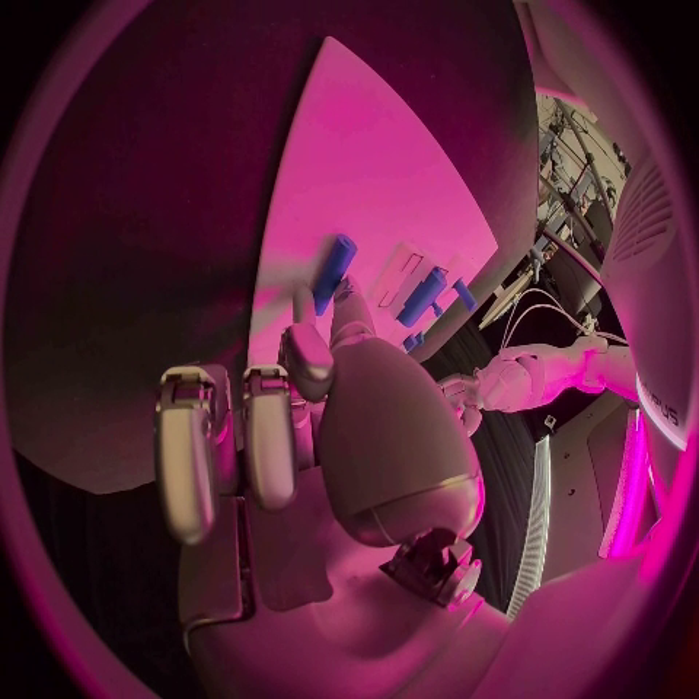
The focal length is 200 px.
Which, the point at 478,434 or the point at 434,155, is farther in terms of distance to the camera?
the point at 478,434

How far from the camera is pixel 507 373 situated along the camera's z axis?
1.017ft

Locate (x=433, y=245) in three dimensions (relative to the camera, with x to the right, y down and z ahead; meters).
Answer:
(0.092, -0.085, 0.179)

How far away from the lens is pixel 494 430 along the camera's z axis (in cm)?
139.9

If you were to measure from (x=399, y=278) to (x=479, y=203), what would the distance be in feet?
0.422

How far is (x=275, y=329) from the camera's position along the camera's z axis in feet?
0.503

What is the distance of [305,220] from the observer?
9.9cm

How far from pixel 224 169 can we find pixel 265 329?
9.9 cm

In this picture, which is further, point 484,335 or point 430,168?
point 484,335

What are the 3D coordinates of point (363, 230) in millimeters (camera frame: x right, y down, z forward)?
(13, -65, 126)

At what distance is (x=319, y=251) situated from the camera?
0.395 ft

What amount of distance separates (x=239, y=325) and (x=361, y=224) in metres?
0.104

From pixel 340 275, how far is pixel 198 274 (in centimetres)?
8.9

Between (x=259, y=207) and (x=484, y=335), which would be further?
(x=484, y=335)

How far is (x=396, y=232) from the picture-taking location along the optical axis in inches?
5.60

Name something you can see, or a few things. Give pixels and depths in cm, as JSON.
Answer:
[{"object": "bar", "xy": [334, 268], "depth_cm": 12.7}, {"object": "larger blue block", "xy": [423, 296], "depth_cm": 18.9}]

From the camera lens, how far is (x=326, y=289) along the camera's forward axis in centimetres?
13.8

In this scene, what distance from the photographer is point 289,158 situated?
7.1 cm
